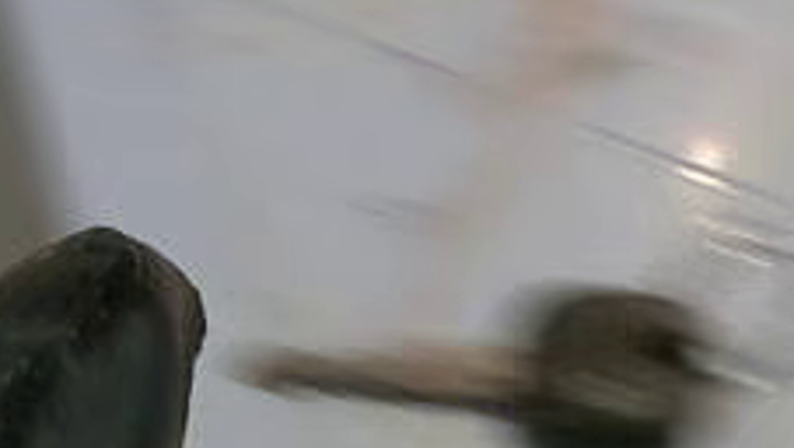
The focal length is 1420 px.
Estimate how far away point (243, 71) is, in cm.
31.3
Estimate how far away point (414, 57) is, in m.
0.327
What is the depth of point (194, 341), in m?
0.108
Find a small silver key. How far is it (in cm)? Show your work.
Pixel: (603, 376)
Edge pixels: (250, 379), (708, 379)
Span in pixels = 708 − 250 = 458 px
True span ≈ 7.9 cm
Depth = focal length × true span / span in pixels = 1420 × 7.9 / 458 = 24.5 cm
